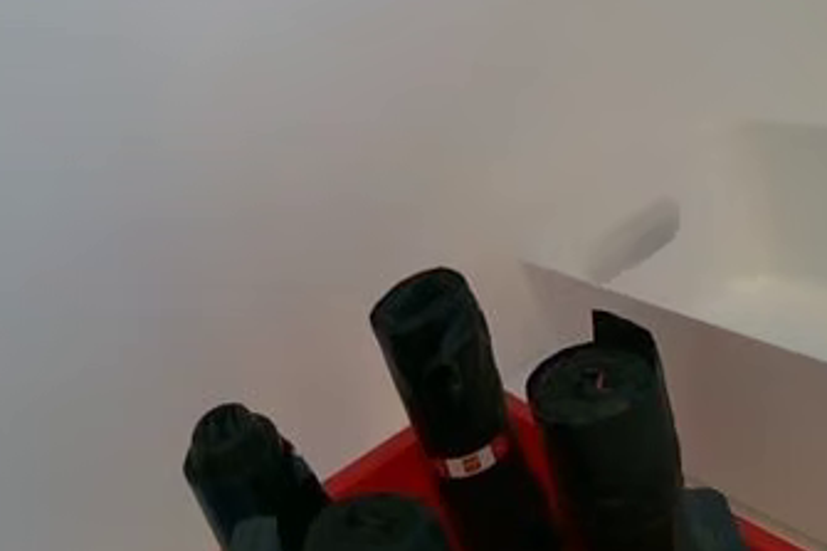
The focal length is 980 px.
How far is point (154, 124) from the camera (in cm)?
48.2
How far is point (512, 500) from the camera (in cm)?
42.7
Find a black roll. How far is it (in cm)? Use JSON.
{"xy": [425, 322], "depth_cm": 38.7}
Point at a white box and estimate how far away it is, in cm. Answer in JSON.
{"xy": [761, 273], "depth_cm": 63.9}
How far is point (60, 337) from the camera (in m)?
0.478
